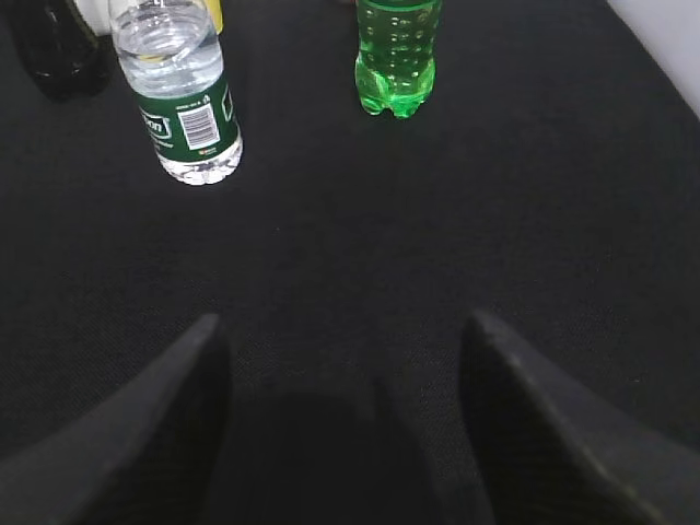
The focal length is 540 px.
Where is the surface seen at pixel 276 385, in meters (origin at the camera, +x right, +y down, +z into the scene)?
(-0.039, 0.073, 0.276)

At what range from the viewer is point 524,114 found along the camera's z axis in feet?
1.318

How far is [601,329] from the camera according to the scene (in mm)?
297

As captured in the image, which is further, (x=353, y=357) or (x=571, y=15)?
(x=571, y=15)

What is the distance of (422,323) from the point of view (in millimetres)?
299

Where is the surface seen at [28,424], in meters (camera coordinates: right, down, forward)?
(-0.158, 0.089, 0.264)

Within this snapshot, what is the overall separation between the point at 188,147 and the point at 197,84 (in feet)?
0.147

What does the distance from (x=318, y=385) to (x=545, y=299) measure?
0.138 meters

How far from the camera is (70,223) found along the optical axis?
338 mm

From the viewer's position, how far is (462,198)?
35.2 cm

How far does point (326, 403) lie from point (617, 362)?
155 millimetres

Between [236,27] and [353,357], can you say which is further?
[236,27]

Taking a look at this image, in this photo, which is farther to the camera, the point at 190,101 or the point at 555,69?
the point at 555,69

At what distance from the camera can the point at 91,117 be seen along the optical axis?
1.303ft

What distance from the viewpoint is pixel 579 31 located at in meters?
0.467

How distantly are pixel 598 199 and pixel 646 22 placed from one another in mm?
225

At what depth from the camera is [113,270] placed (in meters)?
0.317

